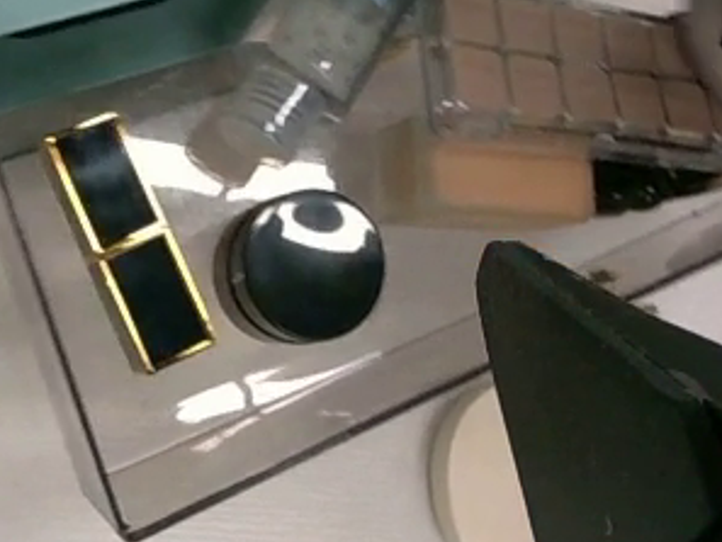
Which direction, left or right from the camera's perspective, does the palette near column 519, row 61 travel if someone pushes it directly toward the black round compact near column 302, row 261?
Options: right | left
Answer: left
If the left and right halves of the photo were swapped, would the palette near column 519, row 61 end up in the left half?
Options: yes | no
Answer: yes
